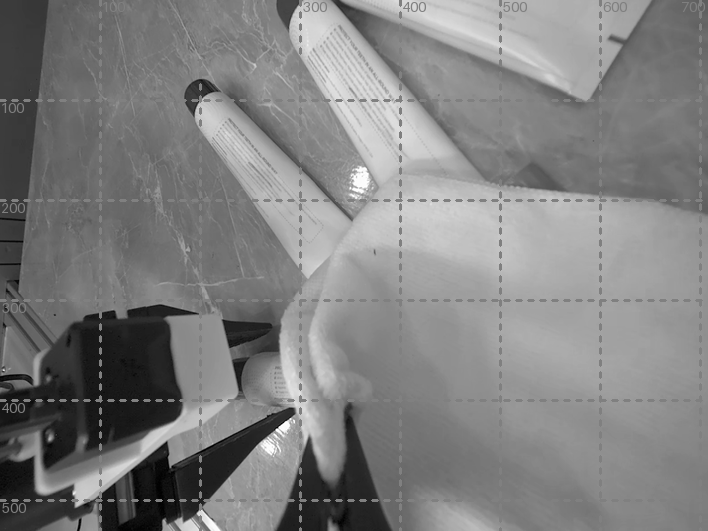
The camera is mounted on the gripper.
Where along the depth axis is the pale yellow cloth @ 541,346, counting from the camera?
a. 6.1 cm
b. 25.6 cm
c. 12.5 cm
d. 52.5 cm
c
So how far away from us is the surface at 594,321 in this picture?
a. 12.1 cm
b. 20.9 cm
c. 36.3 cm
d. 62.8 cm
a
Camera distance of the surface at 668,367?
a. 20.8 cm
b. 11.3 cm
b
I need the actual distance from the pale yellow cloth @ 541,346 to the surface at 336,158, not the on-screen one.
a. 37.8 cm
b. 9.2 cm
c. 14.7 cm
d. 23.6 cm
c
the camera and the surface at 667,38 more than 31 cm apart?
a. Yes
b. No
b
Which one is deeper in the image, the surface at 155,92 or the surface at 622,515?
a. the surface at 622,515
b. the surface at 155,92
b
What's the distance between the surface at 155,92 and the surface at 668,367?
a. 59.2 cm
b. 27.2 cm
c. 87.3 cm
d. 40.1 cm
d
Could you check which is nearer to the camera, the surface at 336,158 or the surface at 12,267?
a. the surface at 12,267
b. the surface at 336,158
b
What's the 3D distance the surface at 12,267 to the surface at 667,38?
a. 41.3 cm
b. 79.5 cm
b
